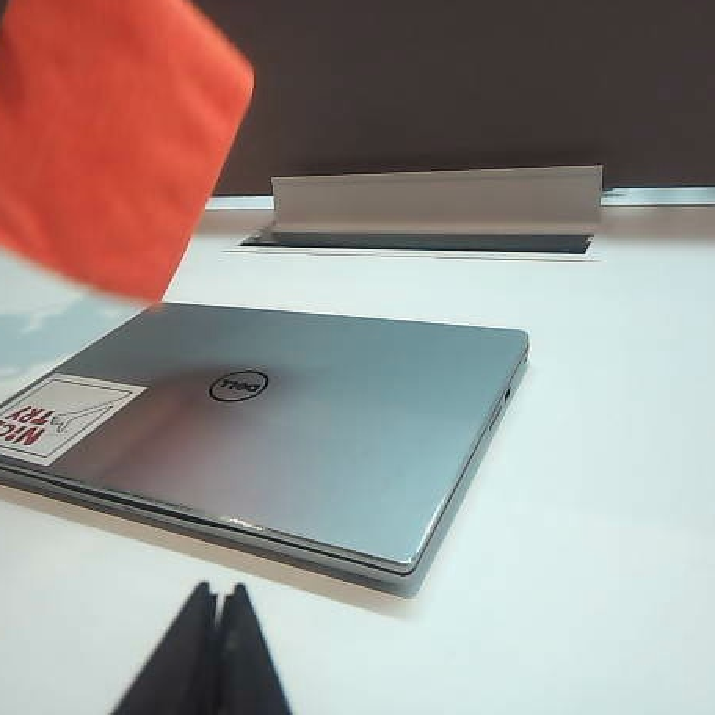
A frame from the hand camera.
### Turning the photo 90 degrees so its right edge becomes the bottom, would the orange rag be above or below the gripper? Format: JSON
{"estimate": "above"}

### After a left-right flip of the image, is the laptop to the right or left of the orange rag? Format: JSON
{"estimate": "left"}

